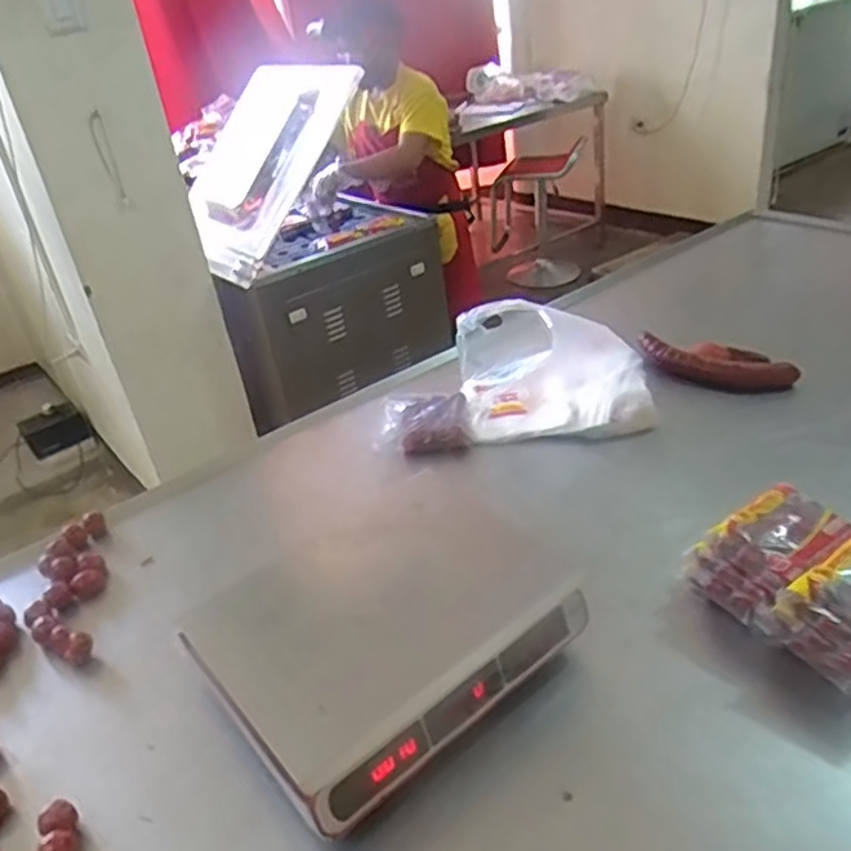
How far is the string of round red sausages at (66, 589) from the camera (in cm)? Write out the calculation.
Edge pixels: (98, 511), (66, 662)
Actual size ~ 20.6 cm
Size in the image = sqrt((98 - 66)**2 + (662 - 511)**2) = 154 px
Focal length ~ 760 px
Depth = focal length * actual size / size in the image = 760 * 20.6 / 154 = 101.7 cm
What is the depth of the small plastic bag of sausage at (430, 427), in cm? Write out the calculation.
Edge pixels: (378, 440), (471, 433)
Actual size ~ 15.1 cm
Size in the image = sqrt((471 - 378)**2 + (440 - 433)**2) = 93 px
Depth = focal length * actual size / size in the image = 760 * 15.1 / 93 = 123.4 cm
